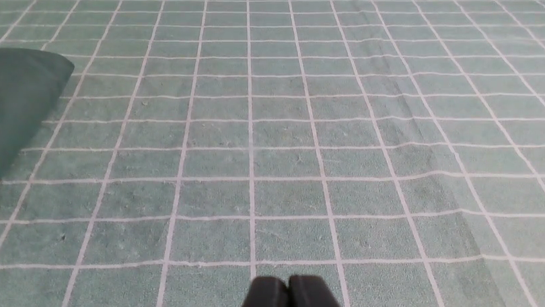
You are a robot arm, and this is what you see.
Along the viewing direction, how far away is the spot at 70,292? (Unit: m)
approximately 0.319 meters
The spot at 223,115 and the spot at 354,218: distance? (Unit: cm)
approximately 15.3 centimeters
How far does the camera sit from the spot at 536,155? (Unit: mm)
approximately 440 millimeters
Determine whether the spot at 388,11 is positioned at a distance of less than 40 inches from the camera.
yes
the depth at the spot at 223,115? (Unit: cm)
approximately 47.8 centimeters
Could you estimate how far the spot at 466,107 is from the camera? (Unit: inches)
approximately 19.6 inches
